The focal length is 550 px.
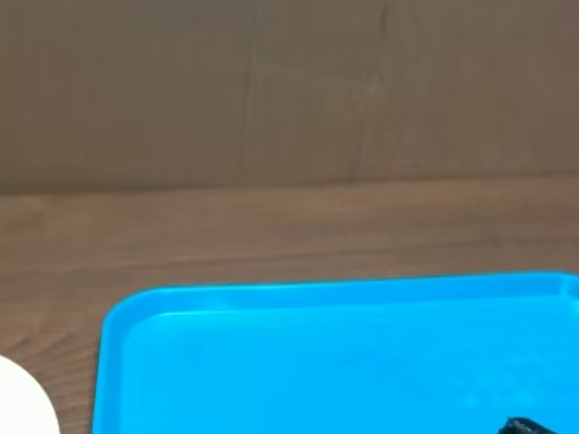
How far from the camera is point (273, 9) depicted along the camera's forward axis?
0.56 m

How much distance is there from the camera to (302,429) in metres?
0.32

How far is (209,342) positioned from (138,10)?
0.33 meters

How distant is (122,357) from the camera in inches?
13.78

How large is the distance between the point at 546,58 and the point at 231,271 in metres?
0.47

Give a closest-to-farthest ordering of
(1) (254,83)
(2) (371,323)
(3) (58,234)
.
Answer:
(2) (371,323), (3) (58,234), (1) (254,83)

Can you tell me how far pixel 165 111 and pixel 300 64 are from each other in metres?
0.15

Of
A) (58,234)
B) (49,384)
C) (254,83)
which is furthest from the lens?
(254,83)

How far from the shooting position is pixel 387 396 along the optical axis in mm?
349

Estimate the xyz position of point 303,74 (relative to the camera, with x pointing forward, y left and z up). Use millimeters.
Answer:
(602, -13, 152)

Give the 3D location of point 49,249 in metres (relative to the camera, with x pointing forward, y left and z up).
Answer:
(0.470, 0.216, -0.029)

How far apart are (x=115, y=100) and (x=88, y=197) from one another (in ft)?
0.35

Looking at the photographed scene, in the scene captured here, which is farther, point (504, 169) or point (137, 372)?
point (504, 169)

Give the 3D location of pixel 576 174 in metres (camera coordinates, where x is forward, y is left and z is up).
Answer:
(0.774, -0.379, 0.056)

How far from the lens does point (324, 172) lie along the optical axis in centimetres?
66.6

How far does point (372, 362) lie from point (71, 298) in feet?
0.76

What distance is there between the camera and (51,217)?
1.715 feet

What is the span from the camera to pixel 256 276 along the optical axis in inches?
18.26

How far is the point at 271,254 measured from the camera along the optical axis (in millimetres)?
499

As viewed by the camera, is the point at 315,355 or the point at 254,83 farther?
the point at 254,83

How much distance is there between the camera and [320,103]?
0.62 metres

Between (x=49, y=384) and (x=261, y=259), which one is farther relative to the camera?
(x=261, y=259)

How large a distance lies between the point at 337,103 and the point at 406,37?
99mm
